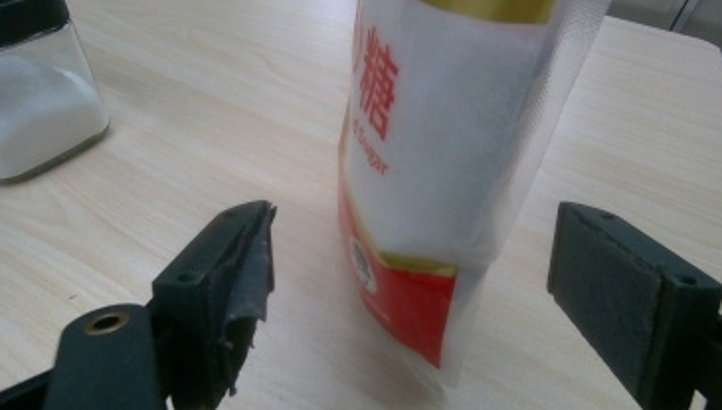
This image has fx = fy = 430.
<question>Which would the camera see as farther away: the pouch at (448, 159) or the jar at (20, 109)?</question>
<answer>the jar</answer>
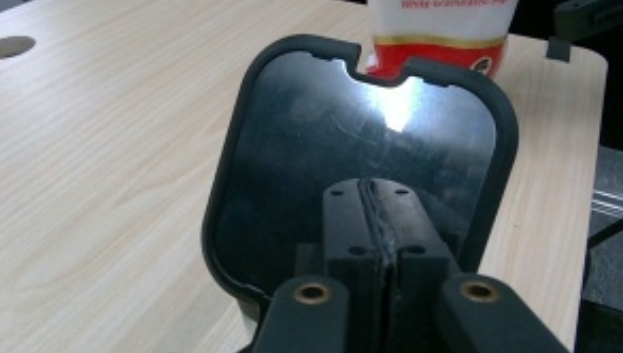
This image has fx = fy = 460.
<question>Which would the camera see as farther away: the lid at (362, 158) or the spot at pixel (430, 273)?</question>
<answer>the lid at (362, 158)</answer>
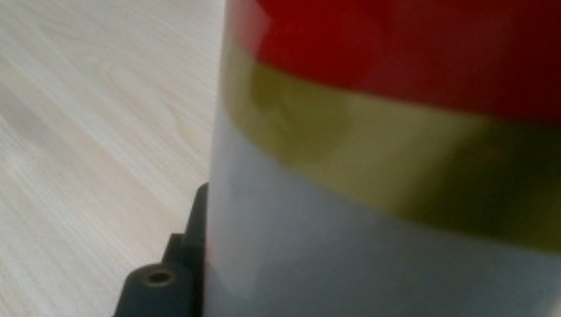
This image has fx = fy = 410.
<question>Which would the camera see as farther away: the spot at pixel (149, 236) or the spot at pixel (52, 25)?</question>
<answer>the spot at pixel (52, 25)</answer>
